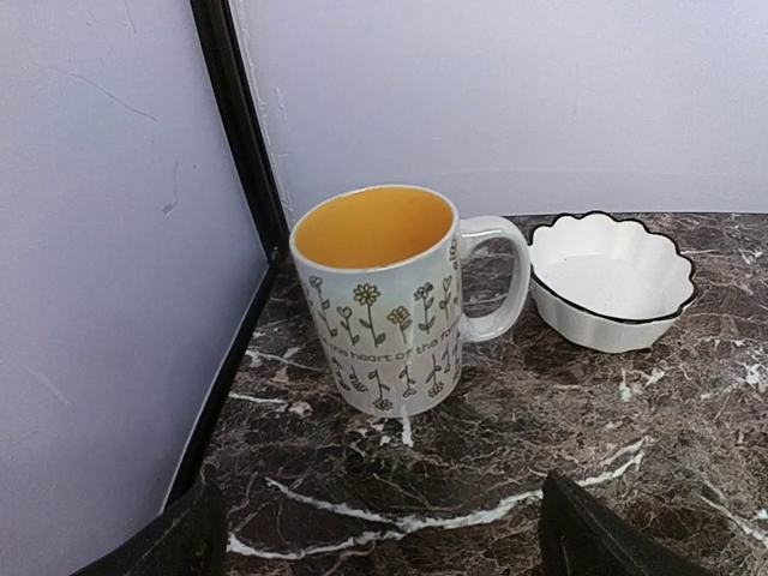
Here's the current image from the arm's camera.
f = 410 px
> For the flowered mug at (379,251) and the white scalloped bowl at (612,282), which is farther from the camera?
The white scalloped bowl.
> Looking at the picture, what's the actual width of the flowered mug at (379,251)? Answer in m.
0.124 m.
